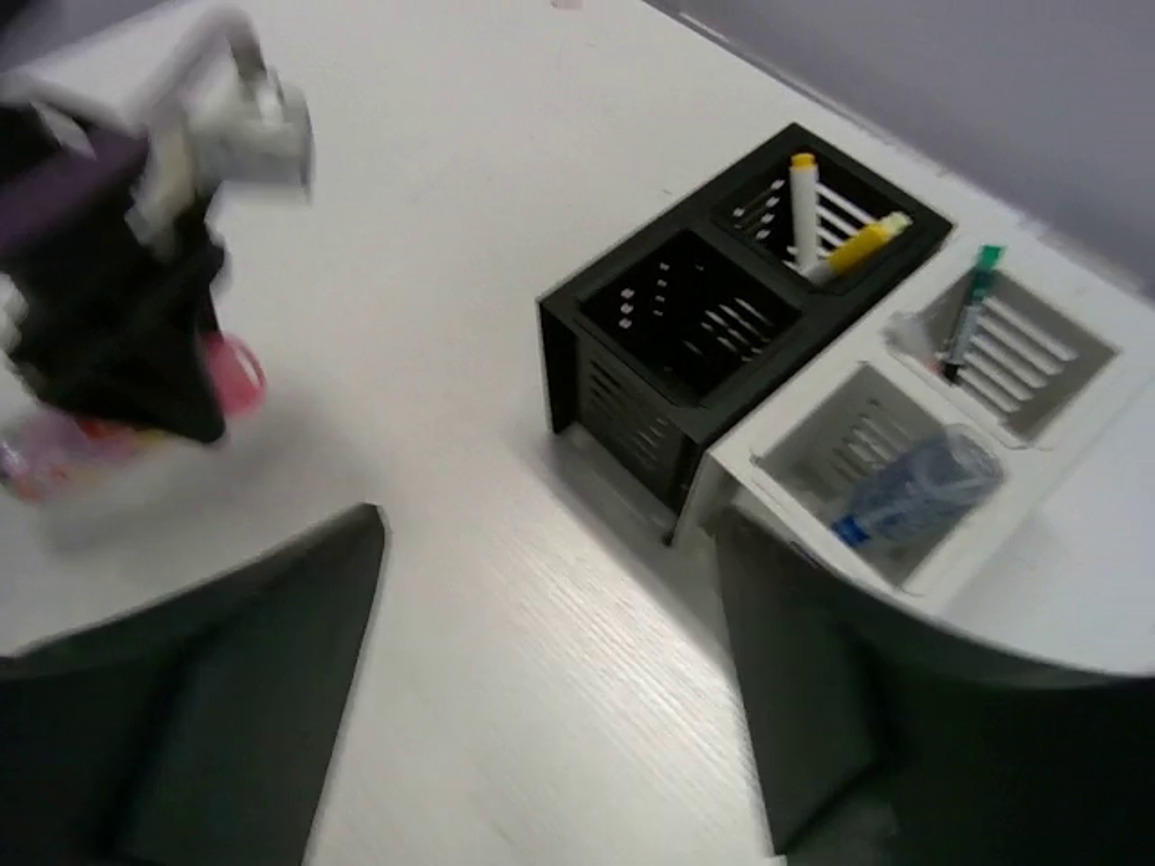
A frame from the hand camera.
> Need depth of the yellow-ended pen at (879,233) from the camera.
~13.9 inches
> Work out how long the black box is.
~8.1 inches
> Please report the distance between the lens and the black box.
~15.5 inches
